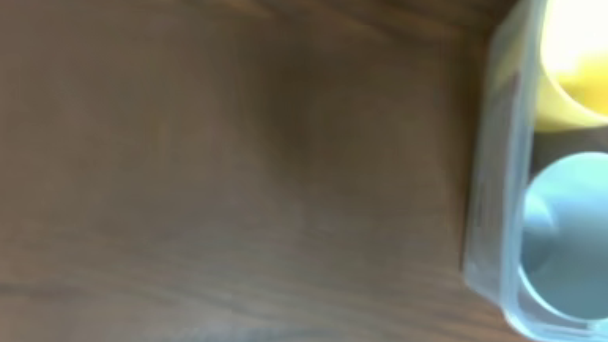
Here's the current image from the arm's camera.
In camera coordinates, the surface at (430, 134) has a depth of thirty-one centimetres.
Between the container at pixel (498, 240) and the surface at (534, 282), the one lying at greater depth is the surface at (534, 282).
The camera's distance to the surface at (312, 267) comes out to thirty centimetres.
